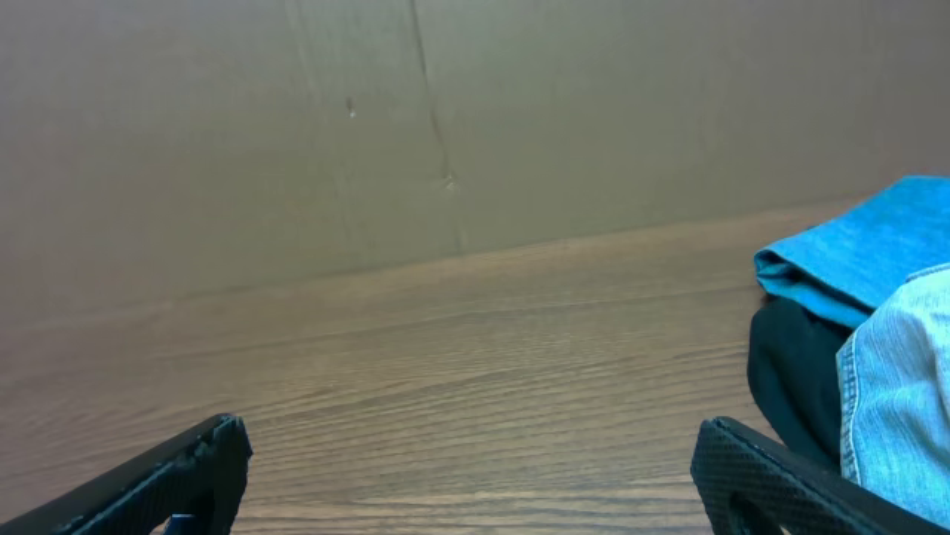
**Question:** How far ahead, along the approach direction, is the denim at (836, 268) from the gripper fingers in centimetres?
**Answer:** 26.6 centimeters

**Question:** What's the left-right separation from the fingertips to the denim at (836, 268) in centimetres?
**Answer:** Right 28.2 centimeters

